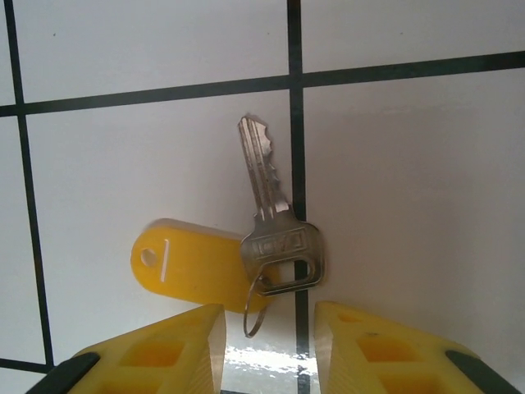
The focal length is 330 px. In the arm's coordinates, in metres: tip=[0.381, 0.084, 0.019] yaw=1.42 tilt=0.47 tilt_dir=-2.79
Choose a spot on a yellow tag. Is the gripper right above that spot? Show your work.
Yellow tag: at (184, 266)
Going straight down, the gripper lands at: (275, 309)
Offset right in the image ≈ -0.029 m
Offset up in the image ≈ 0.014 m
Image right, in the arm's axes = (cos(yaw), sin(yaw)) = (cos(1.42), sin(1.42)) = (0.150, 0.989)
Image up, in the arm's axes = (-sin(yaw), cos(yaw)) = (-0.989, 0.150)
Move = offset right × image right + offset up × image up = -0.029 × (0.150, 0.989) + 0.014 × (-0.989, 0.150) = (-0.018, -0.027) m
New position = tip + move = (0.381, 0.084) + (-0.018, -0.027) = (0.363, 0.057) m
Distance to move = √((-0.018)² + (-0.027)²) = 0.032 m
Lined up (within 0.02 m)? 0.032 ≥ 0.02, so no
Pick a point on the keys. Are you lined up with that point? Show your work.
Keys: at (275, 222)
Going straight down, the gripper lands at: (275, 309)
Offset right in the image ≈ 0.001 m
Offset up in the image ≈ 0.027 m
Image right, in the arm's axes = (cos(yaw), sin(yaw)) = (cos(1.42), sin(1.42)) = (0.150, 0.989)
Image up, in the arm's axes = (-sin(yaw), cos(yaw)) = (-0.989, 0.150)
Move = offset right × image right + offset up × image up = 0.001 × (0.150, 0.989) + 0.027 × (-0.989, 0.150) = (-0.027, 0.005) m
New position = tip + move = (0.381, 0.084) + (-0.027, 0.005) = (0.354, 0.089) m
Distance to move = √((-0.027)² + 0.005²) = 0.027 m
Lined up (within 0.02 m)? 0.027 ≥ 0.02, so no
